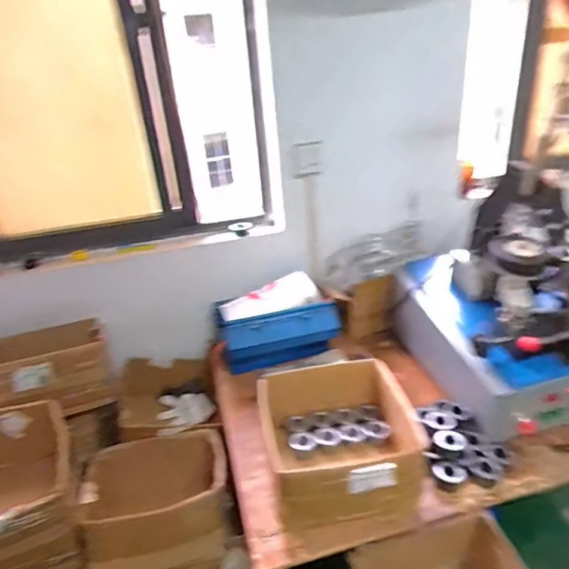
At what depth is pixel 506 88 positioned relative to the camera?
1916mm

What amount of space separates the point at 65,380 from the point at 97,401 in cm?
10.9

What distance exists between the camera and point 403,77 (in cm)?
163.5

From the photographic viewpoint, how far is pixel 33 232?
140.1 cm

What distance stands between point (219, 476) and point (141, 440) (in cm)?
25.9

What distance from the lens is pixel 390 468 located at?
0.910 metres

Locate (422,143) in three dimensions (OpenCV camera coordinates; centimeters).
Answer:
(56.5, -57.5, 189.4)

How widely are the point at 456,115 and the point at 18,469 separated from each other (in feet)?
6.181

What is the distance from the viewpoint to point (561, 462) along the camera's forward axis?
105.8 centimetres

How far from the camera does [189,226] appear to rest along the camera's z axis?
151.8 cm

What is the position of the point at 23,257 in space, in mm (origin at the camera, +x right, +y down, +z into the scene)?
(-783, -82, 1393)

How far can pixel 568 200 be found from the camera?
72.32 inches

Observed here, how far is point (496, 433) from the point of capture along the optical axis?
110.6cm

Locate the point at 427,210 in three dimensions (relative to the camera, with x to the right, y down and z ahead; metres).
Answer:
(0.652, -0.336, 2.115)

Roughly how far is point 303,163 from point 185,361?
2.502ft

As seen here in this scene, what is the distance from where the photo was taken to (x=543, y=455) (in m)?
1.070

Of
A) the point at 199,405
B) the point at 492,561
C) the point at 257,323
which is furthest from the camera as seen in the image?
the point at 199,405

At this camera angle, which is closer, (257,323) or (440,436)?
(440,436)

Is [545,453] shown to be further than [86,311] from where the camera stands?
No

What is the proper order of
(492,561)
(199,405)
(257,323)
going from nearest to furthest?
(492,561) < (257,323) < (199,405)

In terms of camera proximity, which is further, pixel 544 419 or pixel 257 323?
pixel 257 323

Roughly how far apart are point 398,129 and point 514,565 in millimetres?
1448

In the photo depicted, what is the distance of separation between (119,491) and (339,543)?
611 mm
